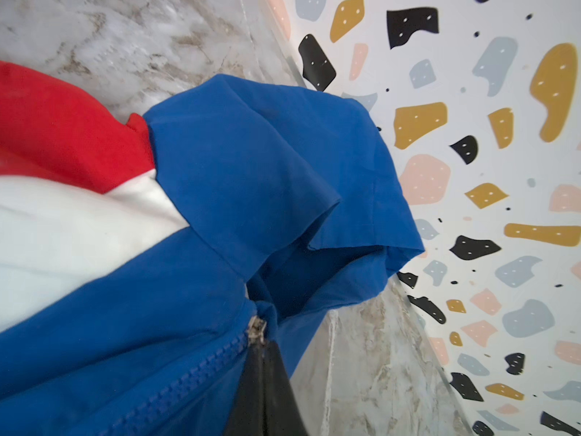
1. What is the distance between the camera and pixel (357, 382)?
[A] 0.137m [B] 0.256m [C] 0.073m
[B] 0.256m
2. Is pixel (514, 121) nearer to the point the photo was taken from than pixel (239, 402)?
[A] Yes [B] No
[B] No
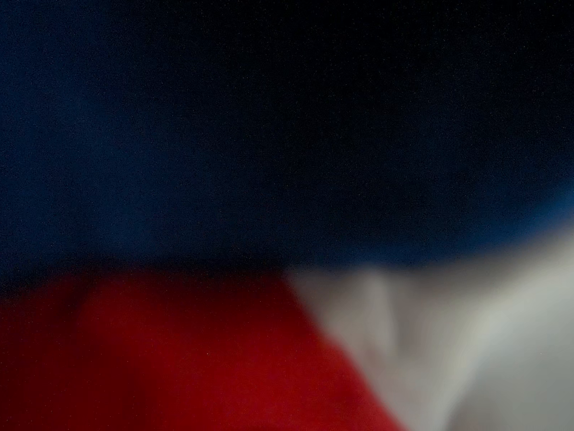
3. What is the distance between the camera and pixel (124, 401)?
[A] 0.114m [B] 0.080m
[B] 0.080m
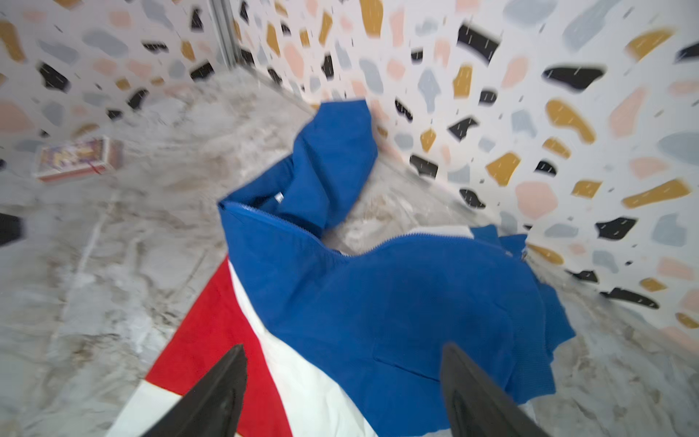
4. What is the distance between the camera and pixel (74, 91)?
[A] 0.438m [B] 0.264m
[A] 0.438m
